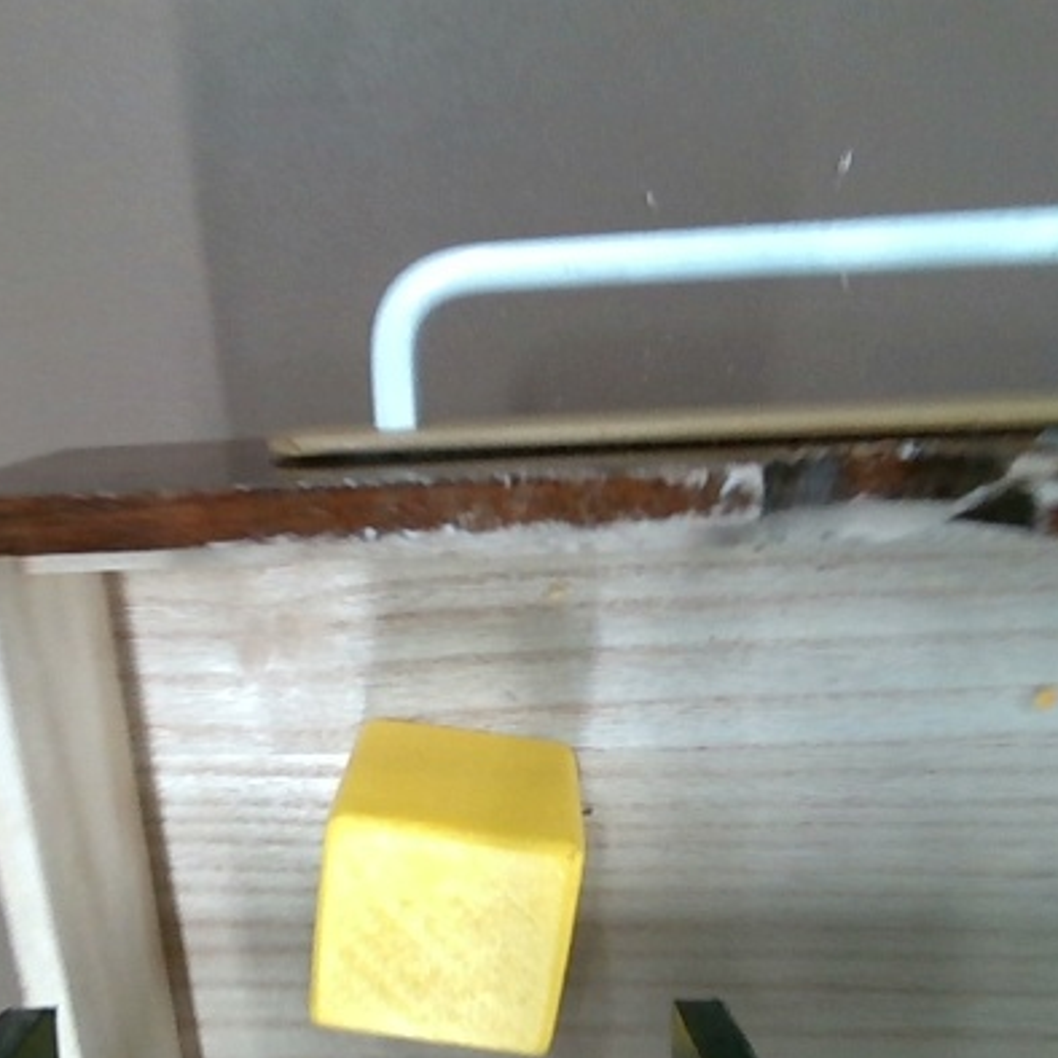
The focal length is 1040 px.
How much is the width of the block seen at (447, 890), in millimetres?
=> 52
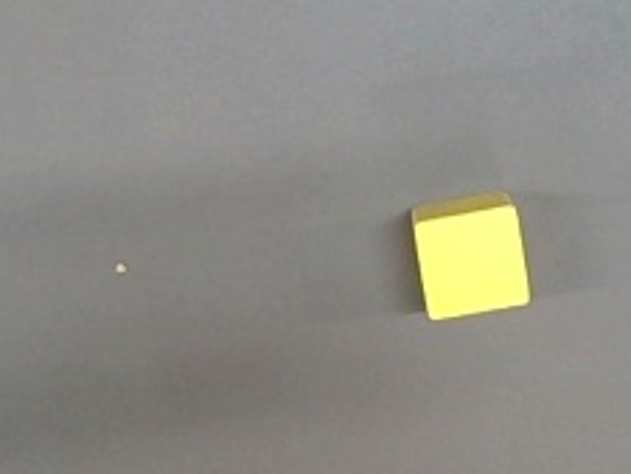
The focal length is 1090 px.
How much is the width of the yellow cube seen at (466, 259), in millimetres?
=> 54
